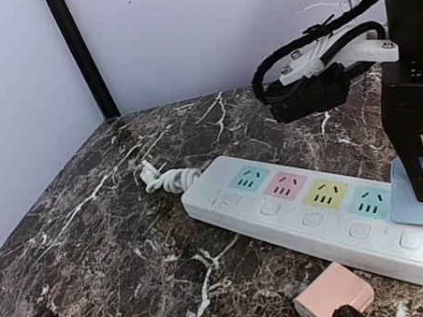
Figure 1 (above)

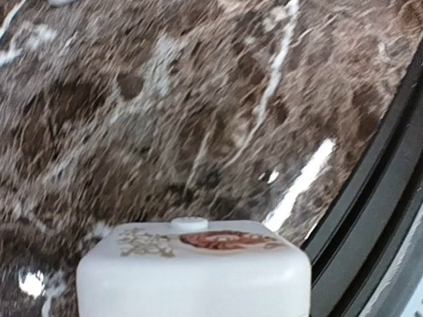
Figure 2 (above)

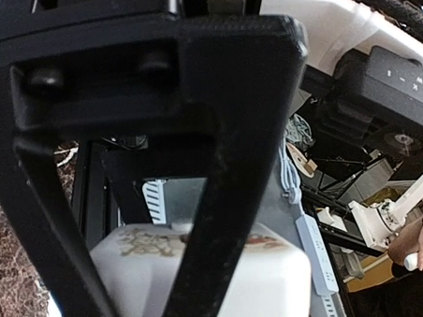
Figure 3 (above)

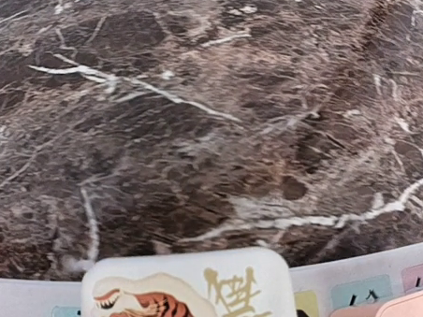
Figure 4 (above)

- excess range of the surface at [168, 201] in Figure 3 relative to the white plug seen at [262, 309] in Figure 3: 37 cm
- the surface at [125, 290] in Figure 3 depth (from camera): 6 cm
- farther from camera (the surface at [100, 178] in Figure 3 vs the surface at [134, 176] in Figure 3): the surface at [100, 178] in Figure 3
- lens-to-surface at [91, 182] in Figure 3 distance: 37 cm
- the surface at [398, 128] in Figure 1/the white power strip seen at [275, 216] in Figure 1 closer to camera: the surface at [398, 128] in Figure 1
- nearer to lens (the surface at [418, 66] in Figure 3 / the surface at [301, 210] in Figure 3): the surface at [418, 66] in Figure 3
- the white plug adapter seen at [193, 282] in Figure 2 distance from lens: 6 cm
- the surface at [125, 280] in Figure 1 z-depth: 30 cm
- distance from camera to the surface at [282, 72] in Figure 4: 23 cm
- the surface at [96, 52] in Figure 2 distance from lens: 17 cm
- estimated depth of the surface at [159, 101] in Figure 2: 17 cm
